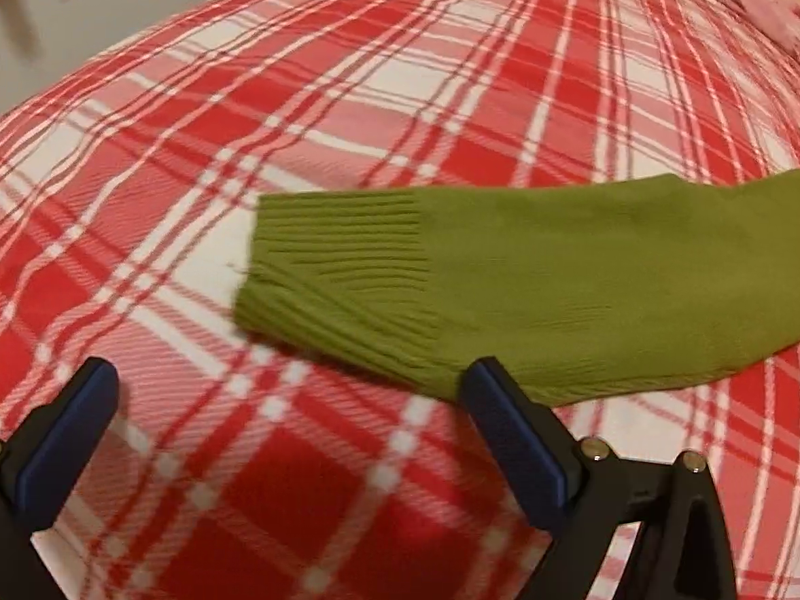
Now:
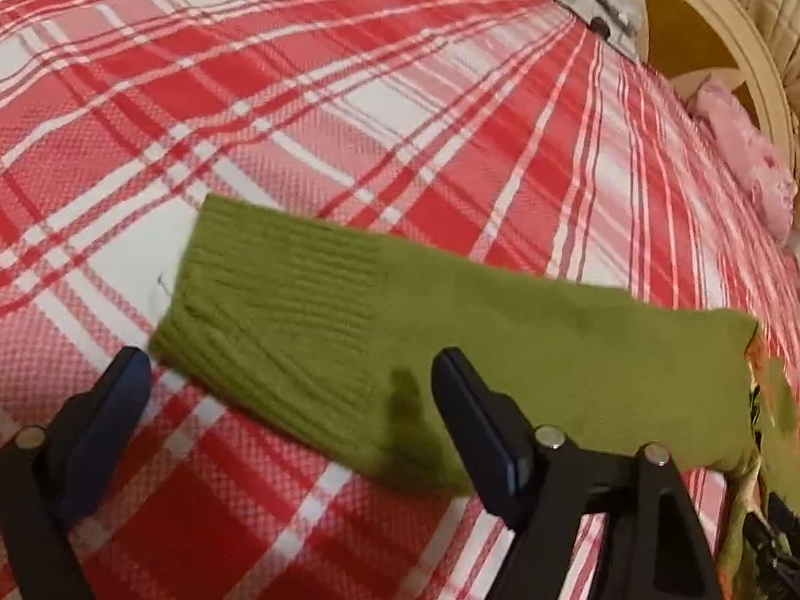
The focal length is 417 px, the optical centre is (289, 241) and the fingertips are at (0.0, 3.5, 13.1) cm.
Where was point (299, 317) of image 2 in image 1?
[359, 273]
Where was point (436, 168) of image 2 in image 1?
[462, 119]
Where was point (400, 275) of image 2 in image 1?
[445, 218]
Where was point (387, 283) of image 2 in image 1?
[434, 228]
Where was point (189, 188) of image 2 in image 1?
[244, 197]
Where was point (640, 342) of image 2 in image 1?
[704, 224]
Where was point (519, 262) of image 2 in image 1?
[563, 179]
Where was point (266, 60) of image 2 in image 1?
[286, 74]
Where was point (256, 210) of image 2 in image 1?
[303, 198]
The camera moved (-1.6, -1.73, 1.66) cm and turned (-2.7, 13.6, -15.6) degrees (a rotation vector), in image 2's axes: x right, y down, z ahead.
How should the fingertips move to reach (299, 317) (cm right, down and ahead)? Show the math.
Match in image 1: (359, 273)
Lens distortion: small
Without the rotation = (359, 273) rotated by (2.7, -13.6, 15.6) degrees = (252, 257)
Shift in y = 257 - 317 = -60 px
Pixels from centre = 257 - 241 = 16 px
Depth = (focal length * move down - pixels from centre * move ahead) / shift = (417 * (-1.73) - 16 * 1.66) / (-60) = (-721.41 - 26.56) / (-60) = -747.97 / (-60) = 12.5 cm
Right of the camera = (x - centre x) * depth / focal length = (299 - 289) * 12.5 / 417 = 0.3 cm
Down from the camera = (y - centre y) * depth / focal length = (317 - 241) * 12.5 / 417 = 2.3 cm
From the fingertips = (right, down, depth) - fingertips = (0.3, 2.3, 12.5) - (0.0, 3.5, 13.1) = (0.3, -1.2, -0.6) cm
Would closing now pinch that exact spot? maybe
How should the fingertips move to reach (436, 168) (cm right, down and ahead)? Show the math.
Match in image 1: (462, 119)
Lens distortion: too large to triangulate
Estimated depth ~ 19.9 cm
Right of the camera ~ 7.4 cm
Down from the camera ~ -3.7 cm
From the fingertips = (right, down, depth) - fingertips = (7.4, -3.7, 19.9) - (0.0, 3.5, 13.1) = (7.4, -7.2, 6.8) cm
Would closing now pinch that exact spot? no
